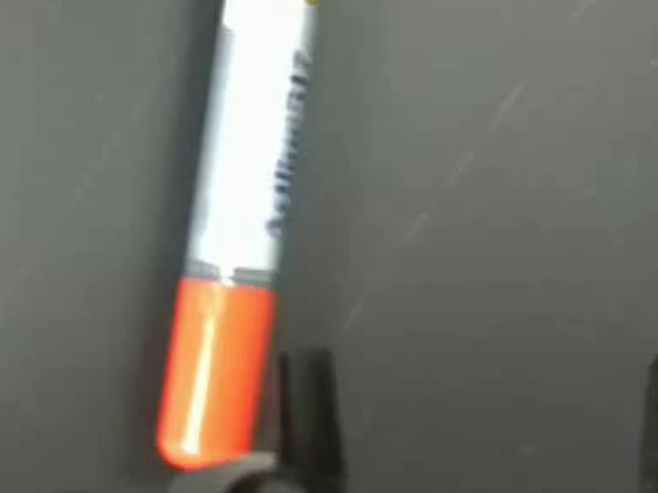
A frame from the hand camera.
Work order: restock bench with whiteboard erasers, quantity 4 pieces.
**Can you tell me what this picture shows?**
A blurry close-up shows a white marker with an orange-red cap lying on a scratched dark grey surface, with dark gripper fingers at the bottom and right edges.

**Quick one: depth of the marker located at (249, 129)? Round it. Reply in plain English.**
24 cm from the camera.

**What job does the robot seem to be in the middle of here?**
It seems to be reaching for a marker, perhaps to pick it up.

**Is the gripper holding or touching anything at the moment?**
It doesn't appear to be holding anything, though one finger is close to the marker's cap.

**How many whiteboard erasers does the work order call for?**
4 pieces

